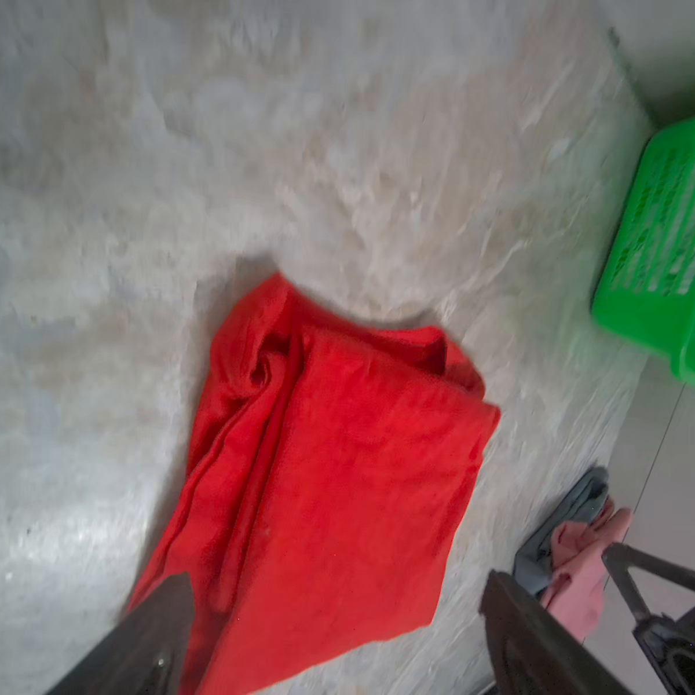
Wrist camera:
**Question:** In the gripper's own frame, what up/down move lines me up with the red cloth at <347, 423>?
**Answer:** down: 45 mm

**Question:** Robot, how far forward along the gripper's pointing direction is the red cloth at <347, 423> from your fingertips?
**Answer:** 130 mm

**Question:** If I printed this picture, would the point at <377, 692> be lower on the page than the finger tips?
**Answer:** yes

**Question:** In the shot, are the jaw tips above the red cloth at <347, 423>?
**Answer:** no

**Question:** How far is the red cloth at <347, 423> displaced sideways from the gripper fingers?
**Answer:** right: 5 mm

